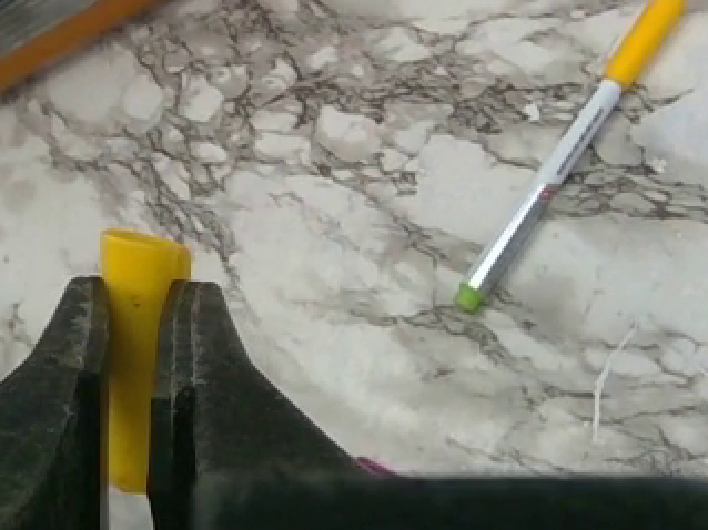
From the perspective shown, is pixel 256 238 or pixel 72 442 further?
pixel 256 238

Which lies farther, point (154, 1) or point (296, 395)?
point (154, 1)

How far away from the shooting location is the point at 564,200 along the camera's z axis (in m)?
0.380

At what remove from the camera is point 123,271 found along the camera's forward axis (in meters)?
0.135

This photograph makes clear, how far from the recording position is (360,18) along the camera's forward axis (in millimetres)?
462

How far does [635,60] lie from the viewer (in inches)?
15.02

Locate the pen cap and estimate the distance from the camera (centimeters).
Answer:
(140, 309), 13.4 centimeters

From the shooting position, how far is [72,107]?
1.752 ft

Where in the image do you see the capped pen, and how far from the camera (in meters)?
(571,147), 0.377 meters

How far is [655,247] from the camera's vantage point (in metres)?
0.359

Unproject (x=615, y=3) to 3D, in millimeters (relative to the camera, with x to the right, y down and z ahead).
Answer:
(104, -107, 404)

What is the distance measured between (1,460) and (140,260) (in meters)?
0.061

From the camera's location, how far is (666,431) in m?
0.334

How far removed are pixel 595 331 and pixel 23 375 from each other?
28.4 cm

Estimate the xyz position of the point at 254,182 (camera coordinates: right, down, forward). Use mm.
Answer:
(-48, -39, 451)

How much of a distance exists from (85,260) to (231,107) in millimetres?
109

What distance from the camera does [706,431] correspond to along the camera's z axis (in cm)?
32.9

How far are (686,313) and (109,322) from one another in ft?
0.862

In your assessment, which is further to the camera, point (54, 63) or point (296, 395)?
point (54, 63)
